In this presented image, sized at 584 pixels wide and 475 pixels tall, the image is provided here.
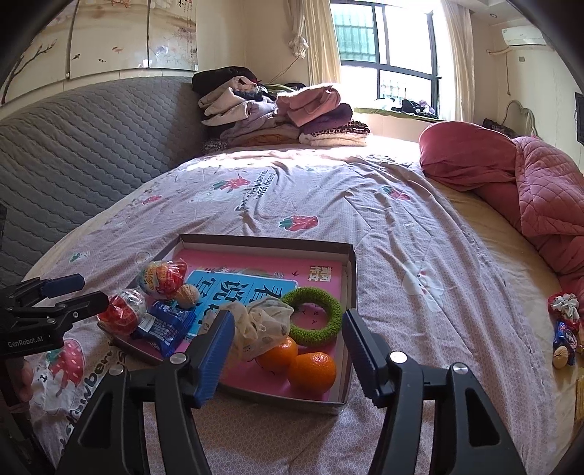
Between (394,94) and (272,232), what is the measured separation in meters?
3.415

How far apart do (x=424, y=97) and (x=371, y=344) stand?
3.778 m

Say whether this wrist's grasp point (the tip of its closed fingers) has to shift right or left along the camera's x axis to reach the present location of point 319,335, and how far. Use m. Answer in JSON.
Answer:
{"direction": "right", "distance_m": 0.027}

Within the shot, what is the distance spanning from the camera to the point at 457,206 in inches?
18.26

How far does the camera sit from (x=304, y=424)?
153 mm

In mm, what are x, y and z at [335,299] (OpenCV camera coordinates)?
(49, 47, 237)

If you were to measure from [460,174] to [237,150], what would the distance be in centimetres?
106.7

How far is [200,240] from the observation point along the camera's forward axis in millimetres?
374

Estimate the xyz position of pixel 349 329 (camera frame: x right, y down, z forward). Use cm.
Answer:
(2.9, 3.5, 10.1)

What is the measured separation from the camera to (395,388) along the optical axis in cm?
6.1

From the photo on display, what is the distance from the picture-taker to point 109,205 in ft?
2.192

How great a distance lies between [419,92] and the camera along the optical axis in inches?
88.25

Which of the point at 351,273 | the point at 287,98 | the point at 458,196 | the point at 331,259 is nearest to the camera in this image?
the point at 351,273

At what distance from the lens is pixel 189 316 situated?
0.240 metres

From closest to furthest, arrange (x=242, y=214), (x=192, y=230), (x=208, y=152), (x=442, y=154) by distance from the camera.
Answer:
(x=192, y=230), (x=242, y=214), (x=442, y=154), (x=208, y=152)

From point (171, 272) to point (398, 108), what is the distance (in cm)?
308.8

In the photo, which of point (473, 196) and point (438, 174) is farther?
point (438, 174)

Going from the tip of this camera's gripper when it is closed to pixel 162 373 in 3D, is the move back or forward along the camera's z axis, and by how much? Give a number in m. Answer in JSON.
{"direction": "back", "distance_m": 0.066}

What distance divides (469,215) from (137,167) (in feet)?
4.107

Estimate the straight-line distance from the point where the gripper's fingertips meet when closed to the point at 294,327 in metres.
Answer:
0.091

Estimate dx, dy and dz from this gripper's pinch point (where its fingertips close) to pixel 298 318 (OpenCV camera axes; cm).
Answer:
(0.9, 3.5, 12.0)

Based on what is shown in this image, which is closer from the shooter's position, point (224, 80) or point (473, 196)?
point (473, 196)

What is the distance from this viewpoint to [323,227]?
0.416 metres

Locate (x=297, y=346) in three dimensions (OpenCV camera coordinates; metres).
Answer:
(0.007, 0.084, 0.196)

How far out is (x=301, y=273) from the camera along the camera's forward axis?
31.3 centimetres

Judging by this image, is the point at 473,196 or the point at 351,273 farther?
the point at 473,196

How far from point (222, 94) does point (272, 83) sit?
154.9 cm
